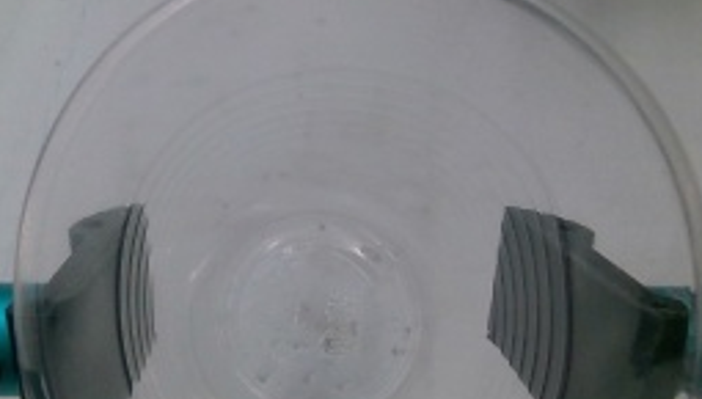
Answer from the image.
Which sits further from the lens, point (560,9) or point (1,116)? Probably point (560,9).
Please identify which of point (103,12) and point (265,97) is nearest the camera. Point (265,97), by the look of it.
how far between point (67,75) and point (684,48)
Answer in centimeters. approx 25.9 centimetres
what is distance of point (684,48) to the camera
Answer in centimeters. Point (684,48) sits about 27.2 centimetres away.
